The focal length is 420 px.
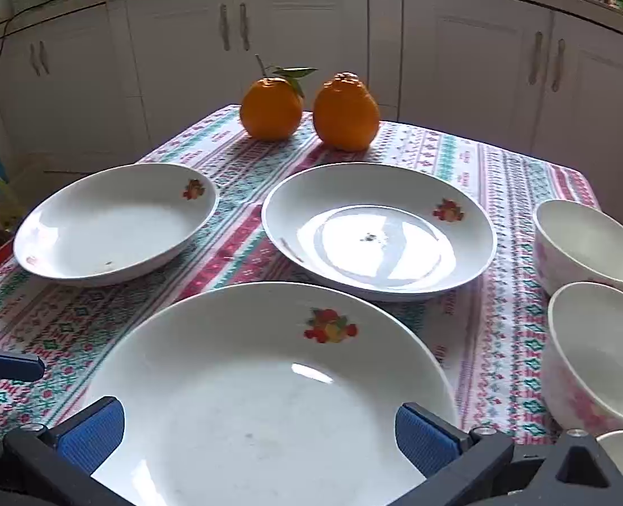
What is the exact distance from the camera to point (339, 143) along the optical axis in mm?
491

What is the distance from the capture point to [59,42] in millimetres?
1207

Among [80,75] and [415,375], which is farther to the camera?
[80,75]

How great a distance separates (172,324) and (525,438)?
0.22 m

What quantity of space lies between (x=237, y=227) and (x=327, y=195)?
0.285ft

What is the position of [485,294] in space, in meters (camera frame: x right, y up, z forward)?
(0.133, -0.028, 0.303)

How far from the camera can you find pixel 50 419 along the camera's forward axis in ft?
0.66

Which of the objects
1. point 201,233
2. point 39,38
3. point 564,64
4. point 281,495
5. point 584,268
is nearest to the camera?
point 281,495

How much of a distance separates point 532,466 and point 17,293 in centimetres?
36.6

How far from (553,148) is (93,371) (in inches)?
46.00

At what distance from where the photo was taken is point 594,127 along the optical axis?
91.3cm

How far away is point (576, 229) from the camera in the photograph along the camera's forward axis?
0.32m

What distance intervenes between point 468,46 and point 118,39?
3.476ft

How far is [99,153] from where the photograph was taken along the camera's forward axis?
148.6 cm

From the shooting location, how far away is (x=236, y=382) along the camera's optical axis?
0.23 metres

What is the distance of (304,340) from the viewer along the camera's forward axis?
0.811 ft

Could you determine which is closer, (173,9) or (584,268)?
(584,268)

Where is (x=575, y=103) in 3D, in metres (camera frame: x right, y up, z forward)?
(0.697, 0.410, 0.904)

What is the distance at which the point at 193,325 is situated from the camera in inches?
9.34

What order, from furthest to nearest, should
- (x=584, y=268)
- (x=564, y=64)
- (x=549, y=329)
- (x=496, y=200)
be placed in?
(x=564, y=64) > (x=496, y=200) > (x=584, y=268) > (x=549, y=329)

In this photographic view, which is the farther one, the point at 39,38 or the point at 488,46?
the point at 39,38

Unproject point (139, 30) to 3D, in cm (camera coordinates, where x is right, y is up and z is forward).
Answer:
(-51.8, 73.1, 113.8)

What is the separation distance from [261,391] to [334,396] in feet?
0.13
